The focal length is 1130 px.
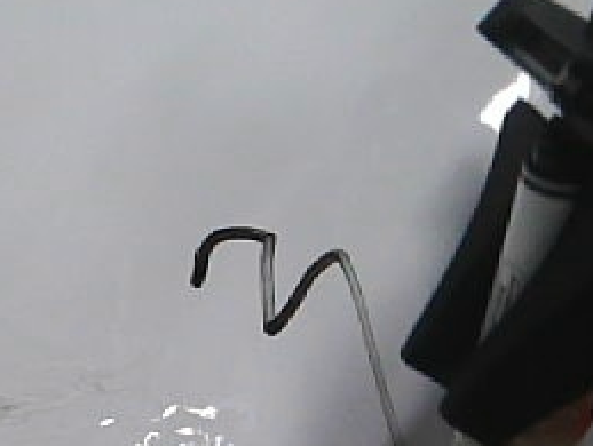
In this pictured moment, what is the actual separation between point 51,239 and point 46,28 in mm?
61

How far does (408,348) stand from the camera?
0.319m

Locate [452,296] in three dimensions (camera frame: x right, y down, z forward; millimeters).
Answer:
(41, 20, 301)

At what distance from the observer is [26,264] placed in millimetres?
292

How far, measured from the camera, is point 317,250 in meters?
0.329

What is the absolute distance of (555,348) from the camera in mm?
250

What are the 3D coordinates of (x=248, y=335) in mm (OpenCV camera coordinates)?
(-13, 31, 313)

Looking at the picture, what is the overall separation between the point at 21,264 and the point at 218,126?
0.072m

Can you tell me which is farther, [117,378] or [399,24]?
[399,24]

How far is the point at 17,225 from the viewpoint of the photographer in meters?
0.294

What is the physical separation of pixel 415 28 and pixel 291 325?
11.0cm

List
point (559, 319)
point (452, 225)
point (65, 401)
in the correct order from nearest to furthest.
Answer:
point (559, 319) → point (65, 401) → point (452, 225)

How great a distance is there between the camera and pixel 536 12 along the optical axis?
0.269 metres

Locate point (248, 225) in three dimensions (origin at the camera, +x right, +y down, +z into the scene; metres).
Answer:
(-0.014, 0.001, 0.323)

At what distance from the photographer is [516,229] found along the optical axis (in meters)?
0.261

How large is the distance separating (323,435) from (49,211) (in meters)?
0.097

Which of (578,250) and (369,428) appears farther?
(369,428)

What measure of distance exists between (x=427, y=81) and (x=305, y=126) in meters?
0.047

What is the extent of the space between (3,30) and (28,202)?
4.9 centimetres

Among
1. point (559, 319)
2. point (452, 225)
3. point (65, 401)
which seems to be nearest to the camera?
point (559, 319)

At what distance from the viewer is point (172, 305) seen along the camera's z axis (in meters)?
0.306

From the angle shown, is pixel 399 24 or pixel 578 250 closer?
pixel 578 250

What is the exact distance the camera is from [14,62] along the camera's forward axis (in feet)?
1.007
